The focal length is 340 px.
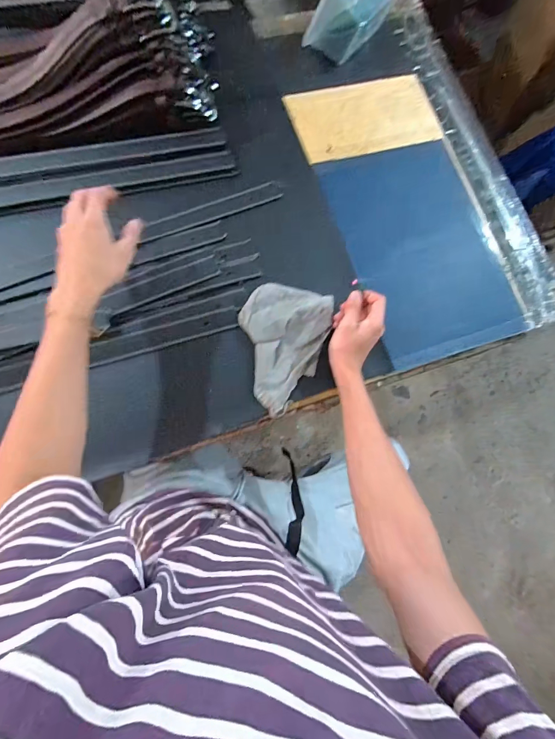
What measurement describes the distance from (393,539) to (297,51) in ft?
2.917

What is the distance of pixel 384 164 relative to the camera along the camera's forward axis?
0.644 metres

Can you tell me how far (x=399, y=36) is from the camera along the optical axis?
0.724 m

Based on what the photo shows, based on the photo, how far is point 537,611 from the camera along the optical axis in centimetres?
126.3

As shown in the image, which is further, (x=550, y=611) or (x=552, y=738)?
(x=550, y=611)

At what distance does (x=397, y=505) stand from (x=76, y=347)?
38.6cm

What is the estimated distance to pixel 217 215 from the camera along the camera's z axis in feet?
1.846

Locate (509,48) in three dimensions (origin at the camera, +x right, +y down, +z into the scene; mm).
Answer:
(939, -1301, 1365)

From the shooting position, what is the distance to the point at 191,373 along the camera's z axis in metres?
0.524

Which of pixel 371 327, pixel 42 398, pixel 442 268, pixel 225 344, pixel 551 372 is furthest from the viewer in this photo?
pixel 551 372

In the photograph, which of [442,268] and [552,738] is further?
[442,268]

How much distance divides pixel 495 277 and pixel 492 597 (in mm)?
1229

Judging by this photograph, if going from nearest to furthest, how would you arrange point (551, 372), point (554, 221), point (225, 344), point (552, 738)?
point (552, 738), point (225, 344), point (554, 221), point (551, 372)

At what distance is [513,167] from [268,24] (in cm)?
87.1

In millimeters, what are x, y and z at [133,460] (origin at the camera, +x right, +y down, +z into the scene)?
(-205, 130, 477)

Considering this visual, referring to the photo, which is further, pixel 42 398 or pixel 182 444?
pixel 182 444

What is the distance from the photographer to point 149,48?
50.7 cm

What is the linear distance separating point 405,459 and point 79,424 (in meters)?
0.613

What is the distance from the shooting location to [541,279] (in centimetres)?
63.0

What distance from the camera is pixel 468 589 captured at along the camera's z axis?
123.9cm

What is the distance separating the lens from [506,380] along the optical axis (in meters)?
1.444

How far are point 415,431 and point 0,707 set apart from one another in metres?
1.390

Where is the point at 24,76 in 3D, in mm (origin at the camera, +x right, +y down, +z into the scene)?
(-373, -432, 497)
